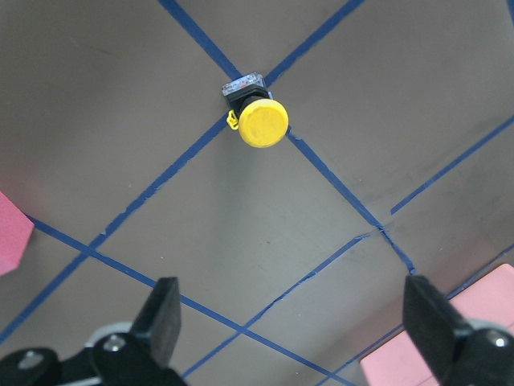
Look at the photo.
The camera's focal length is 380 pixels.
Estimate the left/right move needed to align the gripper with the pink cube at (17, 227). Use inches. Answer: Something like 9.4 in to the left.
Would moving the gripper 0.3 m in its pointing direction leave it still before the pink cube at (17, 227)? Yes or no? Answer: no
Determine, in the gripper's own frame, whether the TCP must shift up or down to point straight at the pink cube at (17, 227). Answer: The gripper should go down.
